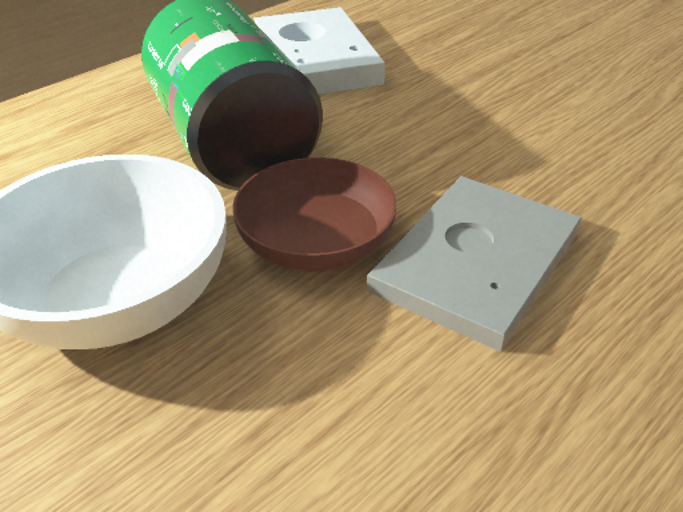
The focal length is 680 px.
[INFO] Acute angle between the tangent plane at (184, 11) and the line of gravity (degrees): 74
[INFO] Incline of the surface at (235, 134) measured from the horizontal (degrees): 90
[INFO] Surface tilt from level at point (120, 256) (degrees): 0
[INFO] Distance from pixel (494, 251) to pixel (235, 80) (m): 0.15
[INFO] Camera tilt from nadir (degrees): 49
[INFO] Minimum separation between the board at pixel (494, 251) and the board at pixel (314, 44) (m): 0.13
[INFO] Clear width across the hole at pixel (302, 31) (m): 0.03
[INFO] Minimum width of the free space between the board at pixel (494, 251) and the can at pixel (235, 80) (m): 0.07
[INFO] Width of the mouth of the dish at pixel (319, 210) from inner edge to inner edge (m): 0.08
